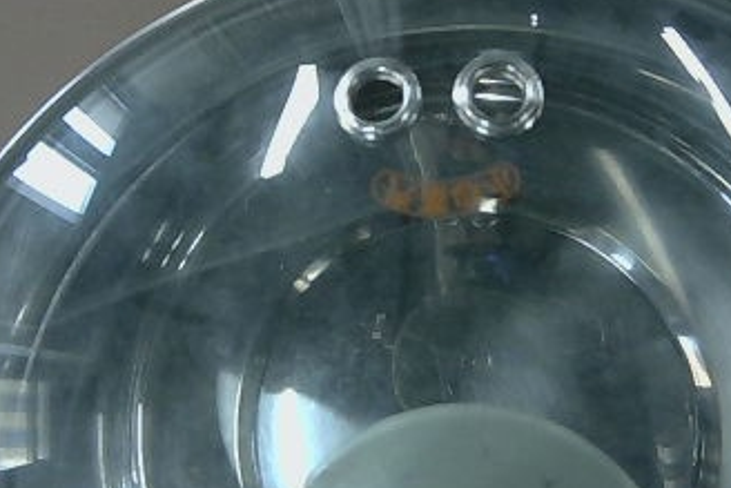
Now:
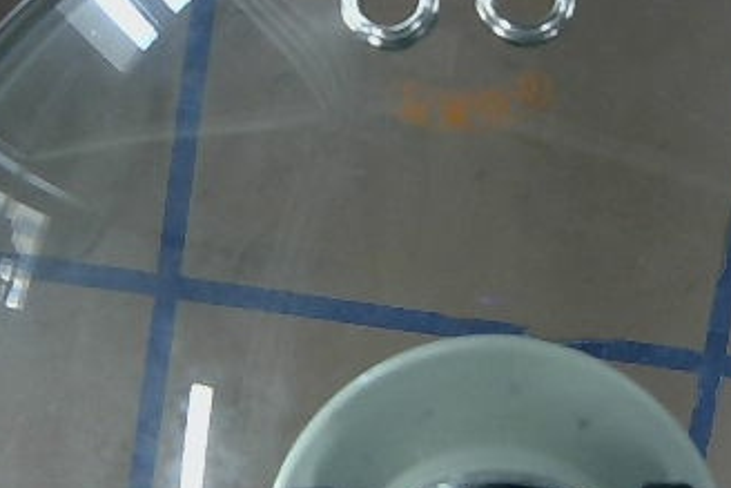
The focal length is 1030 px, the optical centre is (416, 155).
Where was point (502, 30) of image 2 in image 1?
moved
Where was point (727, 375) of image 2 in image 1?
out of view
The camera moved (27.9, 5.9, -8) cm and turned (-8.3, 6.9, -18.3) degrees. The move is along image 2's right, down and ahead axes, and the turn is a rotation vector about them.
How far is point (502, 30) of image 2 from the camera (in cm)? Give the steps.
Match in image 1: it moved, so can't triangulate
Estimated depth ≈ 22.7 cm
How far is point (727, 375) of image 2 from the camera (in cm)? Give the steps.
Match in image 1: out of view, so can't triangulate
Estimated depth ≈ 44.4 cm
